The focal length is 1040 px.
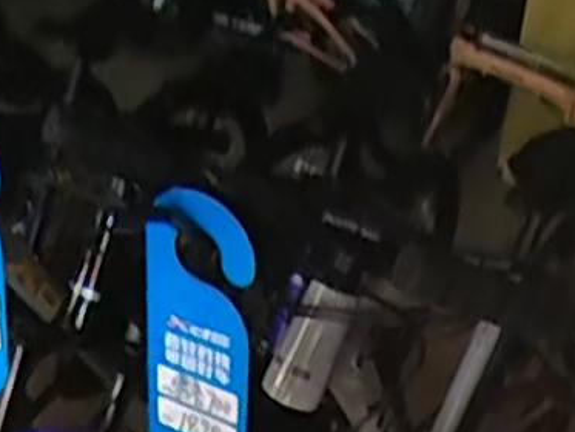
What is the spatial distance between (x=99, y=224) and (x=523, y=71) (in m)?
1.91

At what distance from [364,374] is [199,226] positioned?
38.8 centimetres

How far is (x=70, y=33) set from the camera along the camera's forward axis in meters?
1.76

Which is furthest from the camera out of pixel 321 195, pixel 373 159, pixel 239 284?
pixel 373 159

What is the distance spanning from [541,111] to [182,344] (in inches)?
88.77

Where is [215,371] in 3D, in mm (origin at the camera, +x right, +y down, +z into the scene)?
(-55, 118, 794)

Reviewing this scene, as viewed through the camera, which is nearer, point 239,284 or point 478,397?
point 239,284

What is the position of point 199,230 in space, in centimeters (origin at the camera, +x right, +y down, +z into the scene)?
(-6.2, 1.0, 73.8)

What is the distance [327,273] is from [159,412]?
0.23m

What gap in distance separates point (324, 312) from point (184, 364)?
0.18 m

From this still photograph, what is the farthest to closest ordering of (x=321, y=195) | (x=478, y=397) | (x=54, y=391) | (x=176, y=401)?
1. (x=54, y=391)
2. (x=478, y=397)
3. (x=321, y=195)
4. (x=176, y=401)

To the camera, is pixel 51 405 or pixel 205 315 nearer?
pixel 205 315

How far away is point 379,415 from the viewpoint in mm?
1157

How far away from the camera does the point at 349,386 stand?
3.588ft

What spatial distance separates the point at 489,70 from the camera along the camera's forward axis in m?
2.86

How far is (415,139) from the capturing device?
259.7 cm

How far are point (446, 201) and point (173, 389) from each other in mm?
1201

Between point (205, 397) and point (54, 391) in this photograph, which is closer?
point (205, 397)

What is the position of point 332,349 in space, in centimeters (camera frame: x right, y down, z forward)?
(4.1, 12.2, 95.5)

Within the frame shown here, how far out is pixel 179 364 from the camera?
0.81 meters

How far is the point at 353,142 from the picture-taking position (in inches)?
114.95

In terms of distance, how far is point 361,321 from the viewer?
0.94m

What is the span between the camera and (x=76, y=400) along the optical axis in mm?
1650
